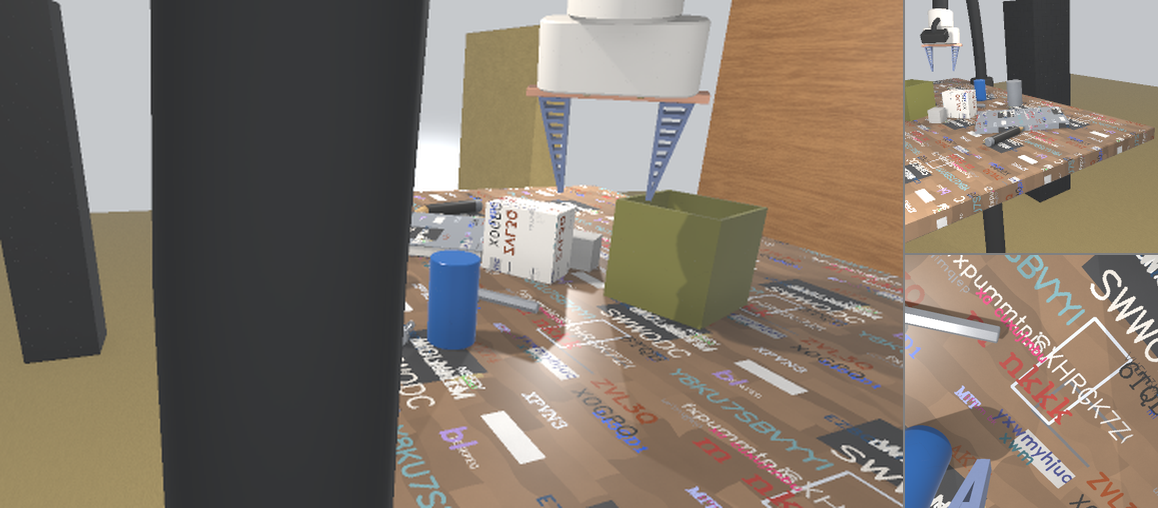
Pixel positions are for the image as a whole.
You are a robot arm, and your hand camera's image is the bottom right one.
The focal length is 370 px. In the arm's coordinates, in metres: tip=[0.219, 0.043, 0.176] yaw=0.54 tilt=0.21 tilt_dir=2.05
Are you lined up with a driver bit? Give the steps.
Driver bit: pixel (921, 318)
Where the gripper would land: (1073, 350)
Error right in the image ≈ -0.081 m
Error up in the image ≈ 0.021 m
Image right, in the arm's axes = (cos(yaw), sin(yaw)) = (cos(0.54), sin(0.54)) = (0.858, 0.514)
Image up, in the arm's axes = (-sin(yaw), cos(yaw)) = (-0.514, 0.858)
Move = error right × image right + error up × image up = -0.081 × (0.858, 0.514) + 0.021 × (-0.514, 0.858) = (-0.080, -0.024) m
Goal = tip + move = (0.219, 0.043) + (-0.080, -0.024) = (0.139, 0.019) m
Distance to move = √((-0.080)² + (-0.024)²) = 0.084 m
Lined up (within 0.02 m)? 0.084 ≥ 0.02, so no
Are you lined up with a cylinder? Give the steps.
Cylinder: pixel (907, 471)
Where the gripper would land: (1073, 350)
Error right in the image ≈ -0.085 m
Error up in the image ≈ -0.050 m
Image right, in the arm's axes = (cos(yaw), sin(yaw)) = (cos(0.54), sin(0.54)) = (0.858, 0.514)
Image up, in the arm's axes = (-sin(yaw), cos(yaw)) = (-0.514, 0.858)
Move = error right × image right + error up × image up = -0.085 × (0.858, 0.514) + (-0.050) × (-0.514, 0.858) = (-0.047, -0.087) m
Goal = tip + move = (0.219, 0.043) + (-0.047, -0.087) = (0.172, -0.044) m
Distance to move = √((-0.047)² + (-0.087)²) = 0.099 m
Lined up (within 0.02 m)? 0.099 ≥ 0.02, so no
